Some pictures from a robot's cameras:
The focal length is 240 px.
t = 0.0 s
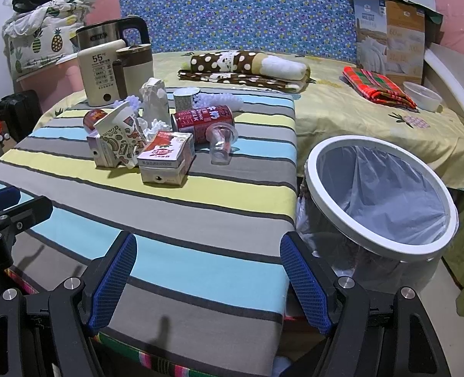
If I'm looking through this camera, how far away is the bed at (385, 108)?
Along the camera's viewing axis, the bed at (385, 108) is 697 mm out.
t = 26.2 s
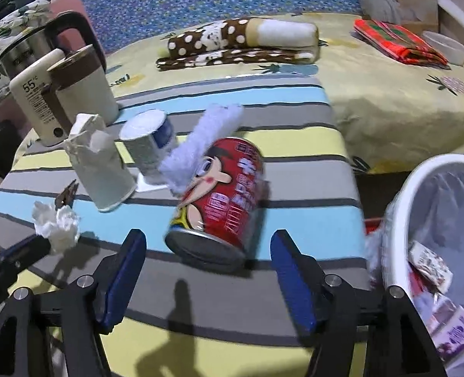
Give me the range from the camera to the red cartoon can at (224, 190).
The red cartoon can at (224, 190) lies at roughly 141 mm from the camera.
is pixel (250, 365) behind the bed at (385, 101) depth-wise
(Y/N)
N
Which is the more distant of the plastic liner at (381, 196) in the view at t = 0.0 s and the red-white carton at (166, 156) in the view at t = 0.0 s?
Of the two, the plastic liner at (381, 196) in the view at t = 0.0 s and the red-white carton at (166, 156) in the view at t = 0.0 s, the farther is the plastic liner.
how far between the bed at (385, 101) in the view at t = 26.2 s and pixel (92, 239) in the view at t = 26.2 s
Straight-line distance, the bed at (385, 101) in the view at t = 26.2 s to pixel (92, 239) in the view at t = 26.2 s: 550 mm.
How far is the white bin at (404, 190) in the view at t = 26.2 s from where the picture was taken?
The white bin at (404, 190) in the view at t = 26.2 s has a depth from the camera of 160 mm.
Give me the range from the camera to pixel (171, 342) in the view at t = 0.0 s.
The distance between the lens and pixel (171, 342) in the view at t = 0.0 s is 137 mm.
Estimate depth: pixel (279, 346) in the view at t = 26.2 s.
Pixel (279, 346) in the view at t = 26.2 s appears at a camera distance of 116 mm.
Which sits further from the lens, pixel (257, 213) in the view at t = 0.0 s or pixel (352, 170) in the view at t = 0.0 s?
Comparing how far pixel (352, 170) in the view at t = 0.0 s and pixel (257, 213) in the view at t = 0.0 s are from the camera, the farther is pixel (352, 170) in the view at t = 0.0 s.
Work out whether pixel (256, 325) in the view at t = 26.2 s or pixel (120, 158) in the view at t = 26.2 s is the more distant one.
Between pixel (256, 325) in the view at t = 26.2 s and pixel (120, 158) in the view at t = 26.2 s, the one lying at greater depth is pixel (120, 158) in the view at t = 26.2 s.
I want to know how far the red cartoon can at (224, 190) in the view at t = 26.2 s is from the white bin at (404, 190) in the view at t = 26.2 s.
The direct distance between the red cartoon can at (224, 190) in the view at t = 26.2 s and the white bin at (404, 190) in the view at t = 26.2 s works out to 152 mm.
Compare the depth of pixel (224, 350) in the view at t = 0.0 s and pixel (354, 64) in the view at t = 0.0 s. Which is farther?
Out of pixel (224, 350) in the view at t = 0.0 s and pixel (354, 64) in the view at t = 0.0 s, the one further from the camera is pixel (354, 64) in the view at t = 0.0 s.
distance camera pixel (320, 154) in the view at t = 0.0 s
The distance between the camera and pixel (320, 154) in the view at t = 0.0 s comes out to 320 mm.
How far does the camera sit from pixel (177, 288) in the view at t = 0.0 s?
In camera coordinates, pixel (177, 288) in the view at t = 0.0 s has a depth of 173 mm.
